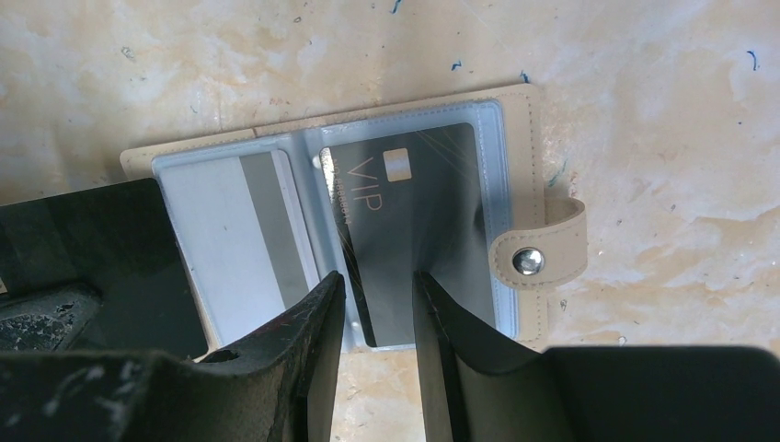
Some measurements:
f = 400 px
**Question:** Suppose the fingertips of the gripper sit at the origin. Along the camera axes, x right, y up, z backward, where is the thin dark card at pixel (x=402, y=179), in cm?
**Answer:** (0.9, 3.7, -0.1)

